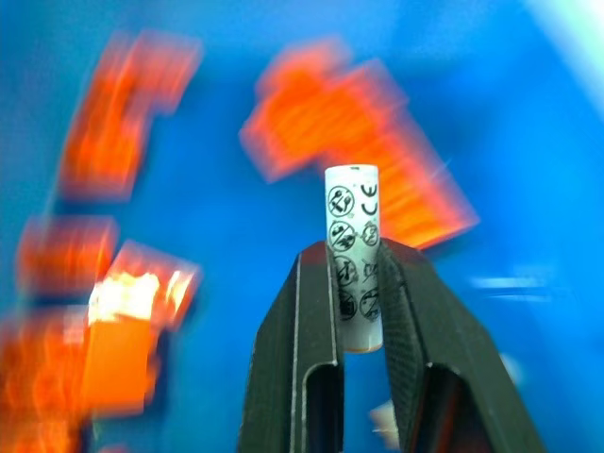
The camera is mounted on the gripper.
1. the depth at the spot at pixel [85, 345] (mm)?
Around 128 mm
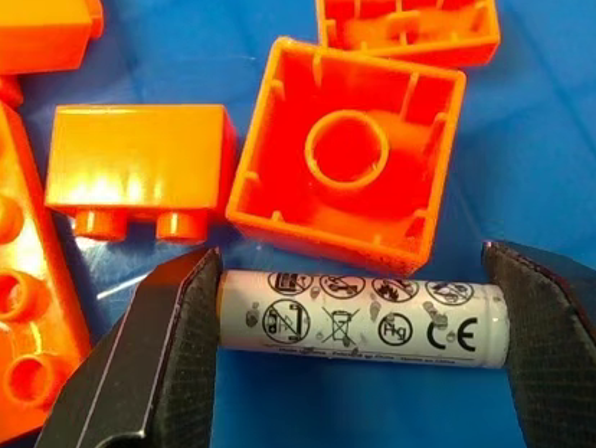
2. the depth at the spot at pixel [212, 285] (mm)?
Around 98 mm
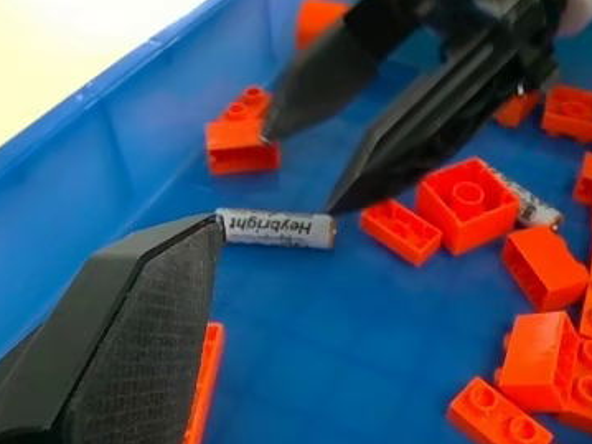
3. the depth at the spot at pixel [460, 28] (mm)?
Around 199 mm
